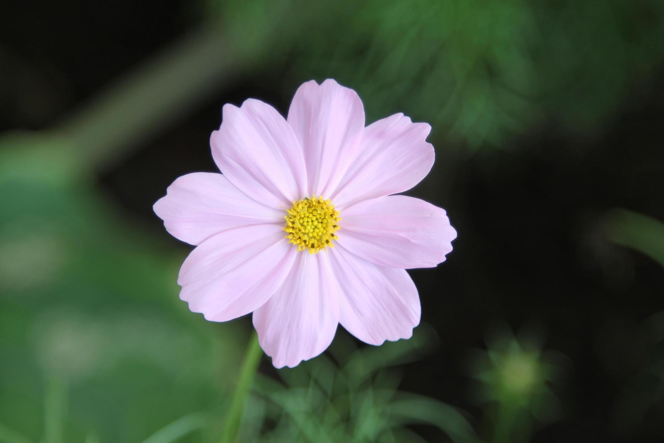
The real-world length of the pink petal located at <208, 208> comes to approximately 3 centimeters.
Edge to edge, the pink cosmos flower spans 6 centimeters.
The pink petal located at <208, 208> is at a depth of 19 centimeters.
